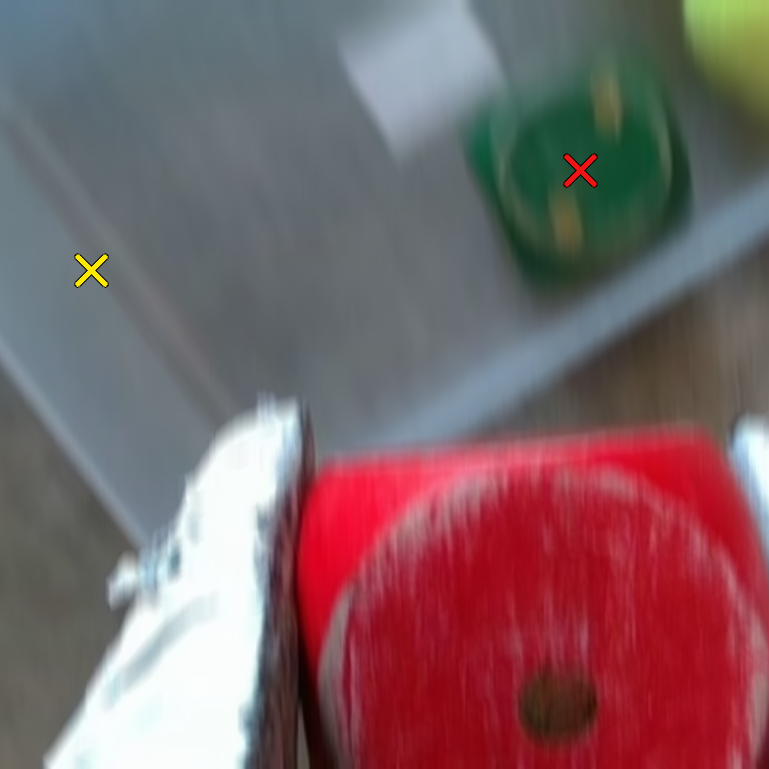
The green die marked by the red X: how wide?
The physical width of the green die marked by the red X comes out to 5.3 centimetres.
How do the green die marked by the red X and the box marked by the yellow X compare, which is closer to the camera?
The nearer to the camera, of the green die marked by the red X and the box marked by the yellow X, is the green die.
